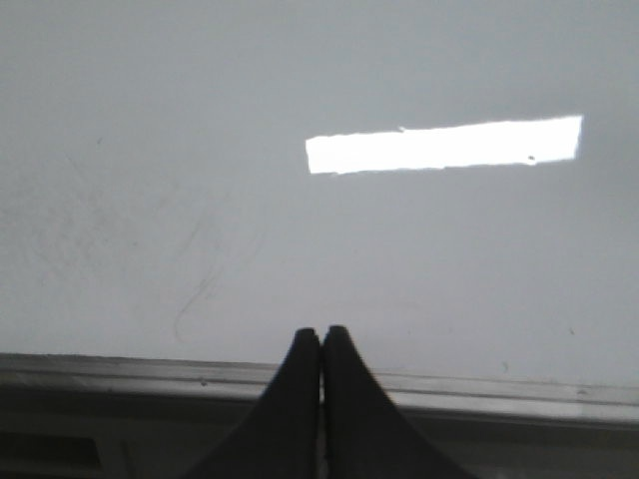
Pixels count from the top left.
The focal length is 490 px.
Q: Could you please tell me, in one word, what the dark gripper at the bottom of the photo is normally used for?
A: Grasping
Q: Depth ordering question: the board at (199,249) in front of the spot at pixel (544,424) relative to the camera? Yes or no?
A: no
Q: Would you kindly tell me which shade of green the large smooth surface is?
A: The large smooth surface isn't green; it is white.
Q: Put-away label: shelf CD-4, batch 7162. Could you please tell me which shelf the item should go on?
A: The item should go on shelf CD-4.
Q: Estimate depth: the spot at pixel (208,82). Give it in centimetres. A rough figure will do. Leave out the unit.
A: 34
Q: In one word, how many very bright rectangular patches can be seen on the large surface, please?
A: One
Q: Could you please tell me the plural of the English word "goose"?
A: The plural is "geese".
